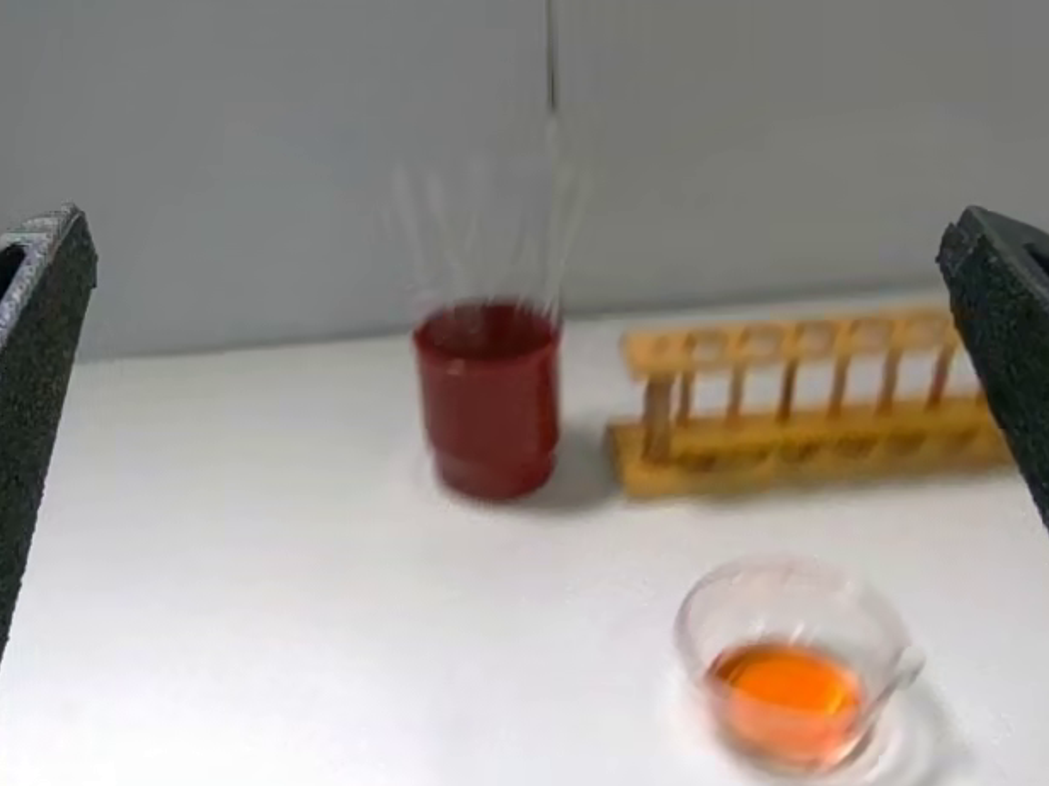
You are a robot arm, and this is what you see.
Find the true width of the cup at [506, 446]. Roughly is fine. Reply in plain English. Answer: Width-wise, the cup at [506, 446] comes in at 7 cm.
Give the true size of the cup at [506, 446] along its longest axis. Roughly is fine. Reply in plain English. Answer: The estimated length of the cup at [506, 446] is 11 cm.
